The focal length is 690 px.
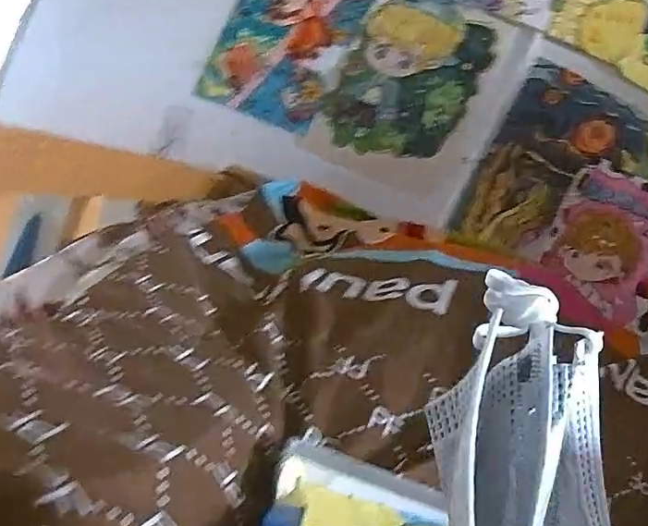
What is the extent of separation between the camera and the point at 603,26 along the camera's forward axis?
119.9cm

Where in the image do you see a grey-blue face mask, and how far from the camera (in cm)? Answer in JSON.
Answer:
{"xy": [513, 461], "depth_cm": 12.6}

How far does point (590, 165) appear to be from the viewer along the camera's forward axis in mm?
1208

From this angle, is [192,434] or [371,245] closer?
[192,434]

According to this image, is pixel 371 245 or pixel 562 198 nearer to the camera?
pixel 371 245

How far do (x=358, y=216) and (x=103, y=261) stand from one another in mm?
563

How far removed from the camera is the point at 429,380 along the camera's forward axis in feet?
2.298

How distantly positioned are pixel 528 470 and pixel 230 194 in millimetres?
1063

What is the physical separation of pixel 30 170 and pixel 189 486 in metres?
0.359

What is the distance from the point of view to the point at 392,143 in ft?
4.171

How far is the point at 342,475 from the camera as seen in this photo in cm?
55.4

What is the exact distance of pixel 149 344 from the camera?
54.9cm

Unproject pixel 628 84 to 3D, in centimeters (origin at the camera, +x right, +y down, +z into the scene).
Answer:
(55.0, -35.8, 119.5)

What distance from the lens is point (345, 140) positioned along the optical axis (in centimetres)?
128.6

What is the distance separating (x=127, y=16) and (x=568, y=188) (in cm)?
96.3

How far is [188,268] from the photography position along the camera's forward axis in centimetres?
76.1

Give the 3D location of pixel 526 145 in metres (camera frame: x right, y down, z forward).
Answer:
(0.361, -0.224, 1.230)

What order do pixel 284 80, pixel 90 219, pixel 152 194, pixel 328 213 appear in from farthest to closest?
pixel 284 80 > pixel 328 213 > pixel 152 194 > pixel 90 219

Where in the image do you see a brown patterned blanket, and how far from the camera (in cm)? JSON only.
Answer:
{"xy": [23, 407], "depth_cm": 35.4}
